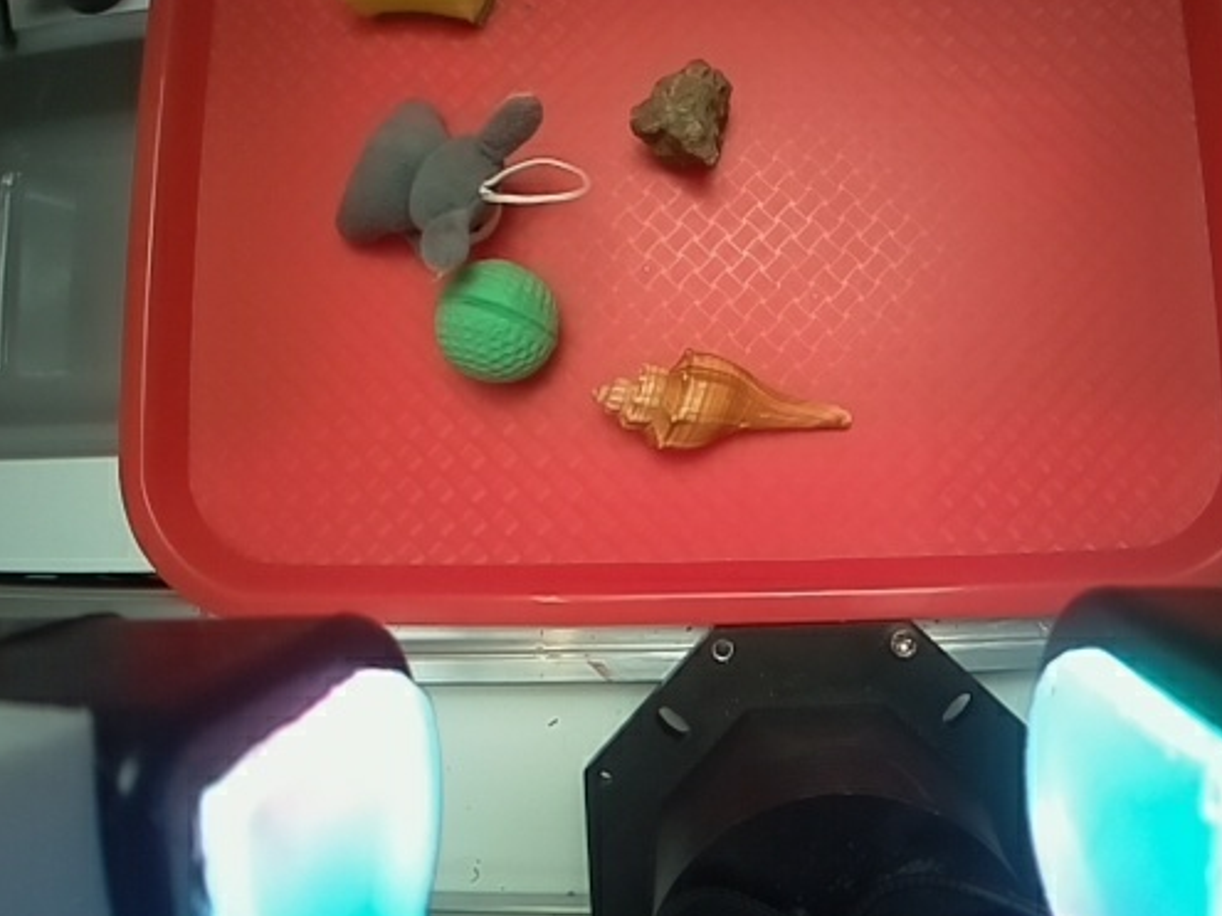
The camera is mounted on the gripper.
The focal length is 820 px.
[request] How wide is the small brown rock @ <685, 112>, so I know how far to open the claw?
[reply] about 0.035 m
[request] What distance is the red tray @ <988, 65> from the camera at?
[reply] about 0.296 m
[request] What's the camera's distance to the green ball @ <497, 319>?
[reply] about 0.258 m
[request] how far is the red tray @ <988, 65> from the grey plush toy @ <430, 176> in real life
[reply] about 0.202 m
